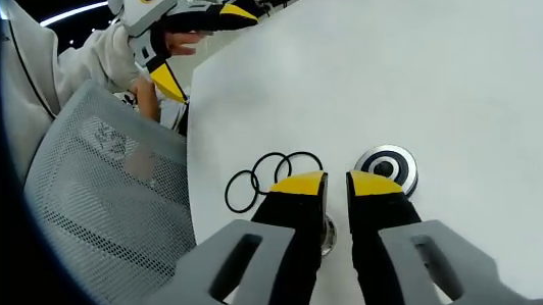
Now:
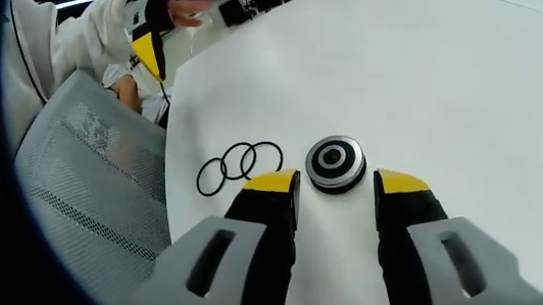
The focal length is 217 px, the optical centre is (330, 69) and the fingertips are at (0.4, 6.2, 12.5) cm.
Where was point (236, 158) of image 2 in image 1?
[268, 170]
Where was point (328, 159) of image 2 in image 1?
[379, 172]
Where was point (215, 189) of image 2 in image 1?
[247, 205]
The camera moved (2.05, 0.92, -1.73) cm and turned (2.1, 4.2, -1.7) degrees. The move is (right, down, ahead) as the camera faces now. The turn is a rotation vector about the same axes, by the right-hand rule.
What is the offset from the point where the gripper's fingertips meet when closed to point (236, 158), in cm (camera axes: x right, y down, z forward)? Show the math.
Match in image 1: (268, 170)
Lens distortion: large, but it mostly cancels out here
Without the rotation = (268, 170) rotated by (-2.1, -4.2, 1.7) degrees = (246, 180)
Disparity in y = 180 - 158 = 22 px
Pixels from centre = 180 - 69 = 111 px
Depth = (focal length * move down - pixels from centre * move ahead) / disparity = (217 * 0.92 - 111 * (-1.73)) / 22 = (199.64 - (-192.03)) / 22 = 391.67 / 22 = 17.8 cm
Right of the camera ~ -8.9 cm
Down from the camera ~ 8.4 cm
From the fingertips = (right, down, depth) - fingertips = (-8.9, 8.4, 17.8) - (0.4, 6.2, 12.5) = (-9.3, 2.2, 5.3) cm
Between the fingers? no
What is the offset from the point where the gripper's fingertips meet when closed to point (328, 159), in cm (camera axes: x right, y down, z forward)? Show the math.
Match in image 1: (379, 172)
Lens distortion: too large to triangulate
Estimated depth ~ 13.8 cm
Right of the camera ~ -0.2 cm
Down from the camera ~ 6.1 cm
From the fingertips = (right, down, depth) - fingertips = (-0.2, 6.1, 13.8) - (0.4, 6.2, 12.5) = (-0.6, -0.1, 1.3) cm
Between the fingers? maybe
